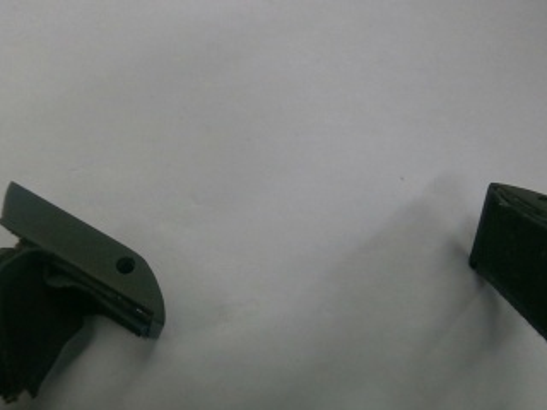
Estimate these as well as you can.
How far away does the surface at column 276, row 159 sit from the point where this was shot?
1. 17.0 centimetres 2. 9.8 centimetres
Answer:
2.
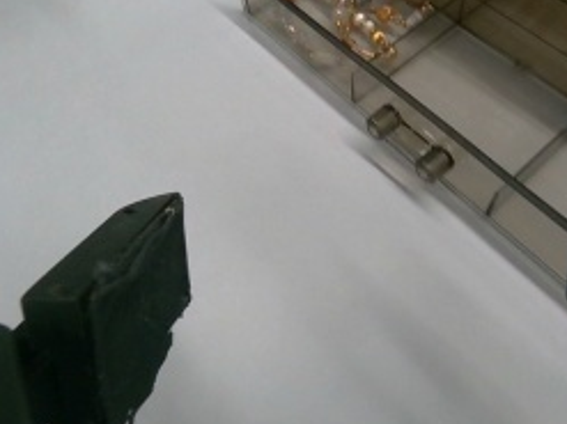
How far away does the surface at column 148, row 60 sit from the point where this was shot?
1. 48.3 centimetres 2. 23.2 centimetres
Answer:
2.
